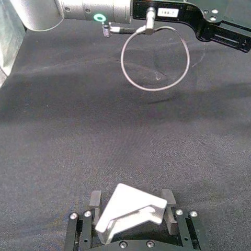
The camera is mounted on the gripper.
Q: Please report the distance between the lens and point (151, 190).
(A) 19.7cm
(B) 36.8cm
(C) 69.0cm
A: A
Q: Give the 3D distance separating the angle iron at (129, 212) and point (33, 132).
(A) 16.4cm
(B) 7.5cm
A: A
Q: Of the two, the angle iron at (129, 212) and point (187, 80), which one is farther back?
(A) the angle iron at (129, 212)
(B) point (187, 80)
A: B
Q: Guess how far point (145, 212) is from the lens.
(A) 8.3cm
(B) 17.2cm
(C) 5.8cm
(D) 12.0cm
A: B
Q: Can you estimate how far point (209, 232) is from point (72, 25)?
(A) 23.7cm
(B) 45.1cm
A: B
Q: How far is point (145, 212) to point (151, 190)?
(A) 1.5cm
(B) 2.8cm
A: B
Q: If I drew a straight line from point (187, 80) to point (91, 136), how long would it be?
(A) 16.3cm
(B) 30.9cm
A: A
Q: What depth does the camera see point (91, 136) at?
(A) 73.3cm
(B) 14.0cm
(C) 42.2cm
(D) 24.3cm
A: D
